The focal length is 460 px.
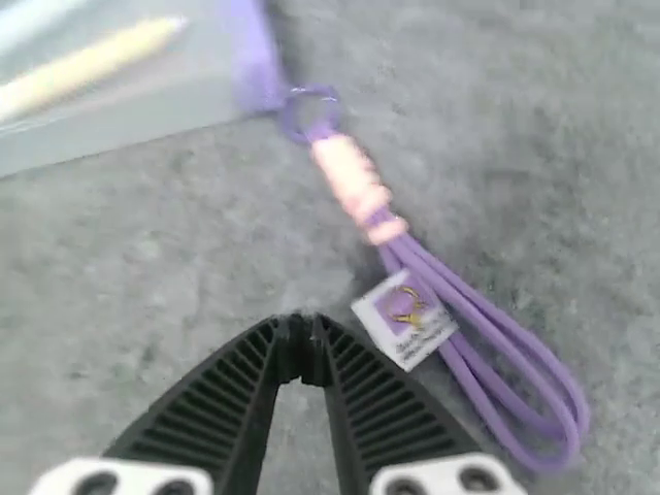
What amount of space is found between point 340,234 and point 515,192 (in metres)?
0.069

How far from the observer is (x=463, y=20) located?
0.648 feet

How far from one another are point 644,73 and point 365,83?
0.381 feet

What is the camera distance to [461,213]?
176 millimetres

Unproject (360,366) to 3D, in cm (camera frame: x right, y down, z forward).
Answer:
(0.5, 2.8, 11.1)

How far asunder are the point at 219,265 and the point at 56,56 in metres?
0.112

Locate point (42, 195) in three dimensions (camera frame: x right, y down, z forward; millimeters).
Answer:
(-110, -20, 173)

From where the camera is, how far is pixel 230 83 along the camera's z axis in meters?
0.187

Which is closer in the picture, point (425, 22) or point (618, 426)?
point (618, 426)

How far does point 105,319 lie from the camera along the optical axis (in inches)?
6.41

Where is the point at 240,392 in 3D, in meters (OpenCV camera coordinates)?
(-0.021, 0.030, 0.099)

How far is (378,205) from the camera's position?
0.563ft

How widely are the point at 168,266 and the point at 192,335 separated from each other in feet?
0.087

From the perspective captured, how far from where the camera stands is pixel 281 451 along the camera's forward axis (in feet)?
0.505

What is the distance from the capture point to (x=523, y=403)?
158mm

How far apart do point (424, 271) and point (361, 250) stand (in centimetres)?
2.4

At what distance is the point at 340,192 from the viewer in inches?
6.89

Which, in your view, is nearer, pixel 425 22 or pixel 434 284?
pixel 434 284

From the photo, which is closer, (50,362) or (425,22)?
(50,362)

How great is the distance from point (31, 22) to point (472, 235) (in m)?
0.199

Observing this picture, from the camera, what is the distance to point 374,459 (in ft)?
0.269
